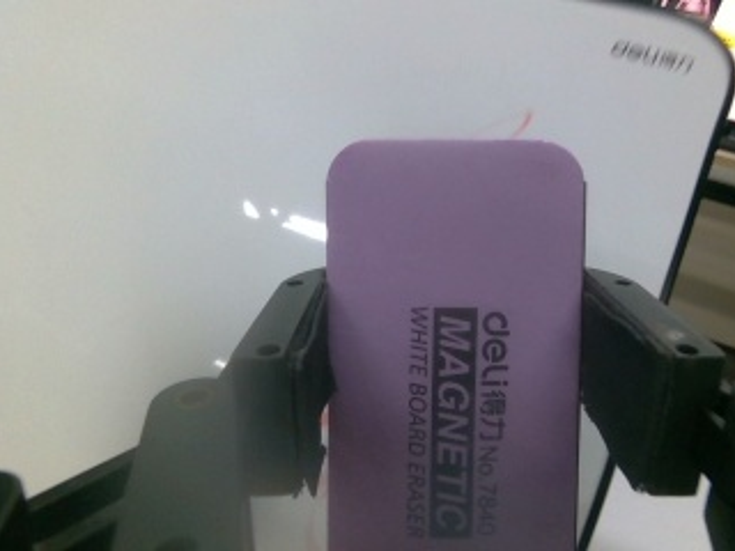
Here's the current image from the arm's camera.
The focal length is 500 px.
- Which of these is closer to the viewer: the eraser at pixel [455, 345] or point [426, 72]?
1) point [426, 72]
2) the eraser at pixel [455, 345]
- 2
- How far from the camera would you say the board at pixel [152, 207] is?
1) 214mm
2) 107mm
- 1
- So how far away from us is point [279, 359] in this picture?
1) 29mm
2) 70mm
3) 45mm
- 2
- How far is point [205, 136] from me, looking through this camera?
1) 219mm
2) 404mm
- 1
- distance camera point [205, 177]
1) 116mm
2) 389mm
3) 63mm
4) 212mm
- 4
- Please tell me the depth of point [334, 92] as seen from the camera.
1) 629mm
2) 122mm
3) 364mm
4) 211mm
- 4
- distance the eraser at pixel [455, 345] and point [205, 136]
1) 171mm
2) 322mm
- 1
